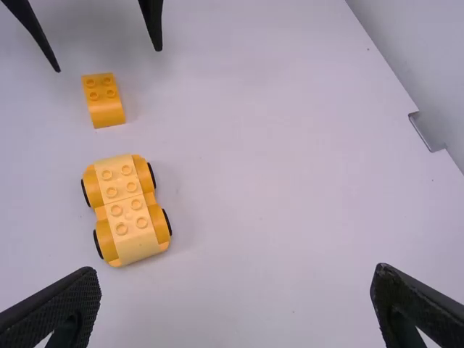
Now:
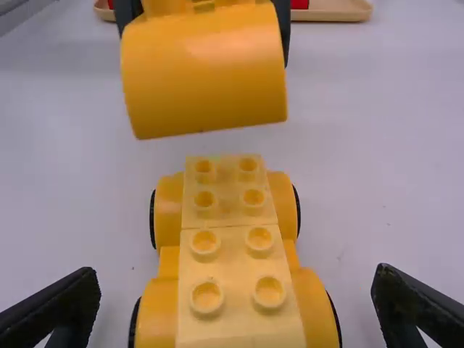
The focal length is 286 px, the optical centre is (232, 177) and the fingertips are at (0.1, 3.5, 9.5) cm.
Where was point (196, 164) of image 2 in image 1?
[102, 172]
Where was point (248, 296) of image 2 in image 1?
[134, 224]
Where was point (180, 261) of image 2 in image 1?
[108, 217]
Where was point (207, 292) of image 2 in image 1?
[121, 226]
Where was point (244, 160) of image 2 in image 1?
[124, 166]
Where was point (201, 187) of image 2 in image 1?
[108, 185]
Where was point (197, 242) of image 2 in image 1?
[112, 210]
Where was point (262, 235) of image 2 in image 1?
[136, 201]
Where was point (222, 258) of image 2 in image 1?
[123, 213]
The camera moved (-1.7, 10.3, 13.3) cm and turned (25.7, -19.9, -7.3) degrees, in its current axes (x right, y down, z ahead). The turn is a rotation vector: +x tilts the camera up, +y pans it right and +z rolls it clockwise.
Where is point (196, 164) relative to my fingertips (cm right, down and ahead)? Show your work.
In image 1: (102, 172)
Lens distortion: small
Corrected for the turn = (102, 172) rotated by (-25.7, 19.9, 7.3) degrees = (198, 293)
Shift in y = 293 - 164 = 129 px
Pixels from centre = 293 - 177 = 116 px
Depth = (focal length × move down - pixels from centre × move ahead) / shift = (286 × 10.3 - 116 × 13.3) / 129 = (2945.8 - 1542.8) / 129 = 1403 / 129 = 10.9 cm
Right of the camera = (x - centre x) × depth / focal length = (196 - 232) × 10.9 / 286 = -1.4 cm
Down from the camera = (y - centre y) × depth / focal length = (164 - 177) × 10.9 / 286 = -0.5 cm
Offset = (right, down, depth) - fingertips = (-1.4, -0.5, 10.9) - (0.1, 3.5, 9.5) = (-1.5, -4.0, 1.4) cm
Would closing now pinch that exact spot? no
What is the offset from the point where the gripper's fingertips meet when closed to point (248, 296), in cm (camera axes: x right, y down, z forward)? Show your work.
In image 1: (134, 224)
Lens distortion: small
Corrected for the turn = (134, 224) rotated by (-25.7, 19.9, 7.3) degrees = (216, 360)
Shift in y = 360 - 296 = 64 px
Pixels from centre = 360 - 177 = 183 px
Depth = (focal length × move down - pixels from centre × move ahead) / shift = (286 × 10.3 - 183 × 13.3) / 64 = (2945.8 - 2433.9) / 64 = 511.9 / 64 = 8.0 cm
Right of the camera = (x - centre x) × depth / focal length = (248 - 232) × 8.0 / 286 = 0.4 cm
Down from the camera = (y - centre y) × depth / focal length = (296 - 177) × 8.0 / 286 = 3.3 cm
Offset = (right, down, depth) - fingertips = (0.4, 3.3, 8.0) - (0.1, 3.5, 9.5) = (0.3, -0.2, -1.5) cm
Would closing now pinch that exact spot? yes
